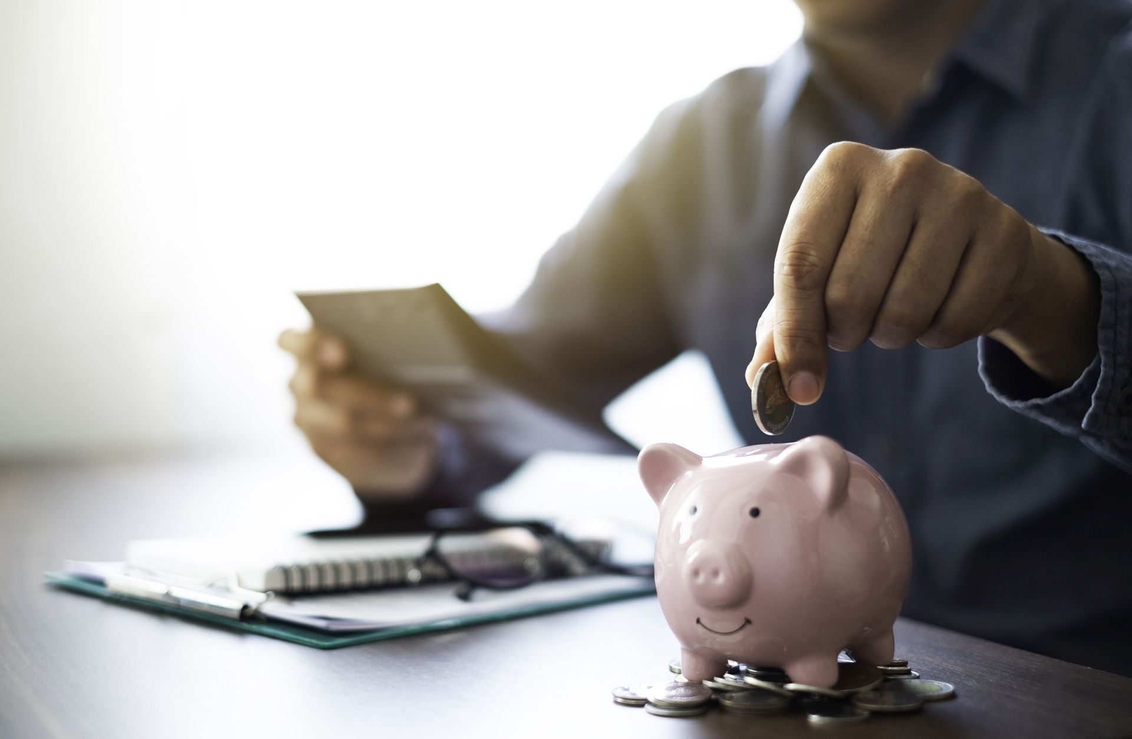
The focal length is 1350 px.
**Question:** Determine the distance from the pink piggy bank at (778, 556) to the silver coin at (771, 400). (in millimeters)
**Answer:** Just about 62 millimeters.

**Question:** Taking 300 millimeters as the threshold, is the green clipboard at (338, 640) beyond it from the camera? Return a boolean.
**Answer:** true

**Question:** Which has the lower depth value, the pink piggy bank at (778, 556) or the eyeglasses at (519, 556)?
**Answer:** The pink piggy bank, I think.

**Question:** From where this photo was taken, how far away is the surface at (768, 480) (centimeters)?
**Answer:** It's about 49 centimeters away.

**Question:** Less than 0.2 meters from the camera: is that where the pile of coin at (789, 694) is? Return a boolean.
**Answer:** false

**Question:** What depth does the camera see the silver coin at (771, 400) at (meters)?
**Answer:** Around 0.51 meters.

